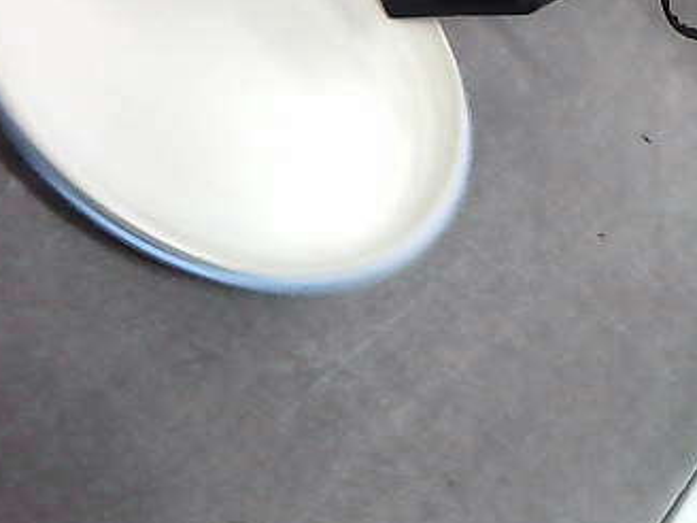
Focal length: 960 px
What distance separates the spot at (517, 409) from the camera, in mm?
408

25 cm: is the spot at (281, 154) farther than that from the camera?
yep

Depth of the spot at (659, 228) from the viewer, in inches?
19.3

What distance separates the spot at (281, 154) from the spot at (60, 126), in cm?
8.6

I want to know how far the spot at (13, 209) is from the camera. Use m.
0.368

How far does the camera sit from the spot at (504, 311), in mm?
430

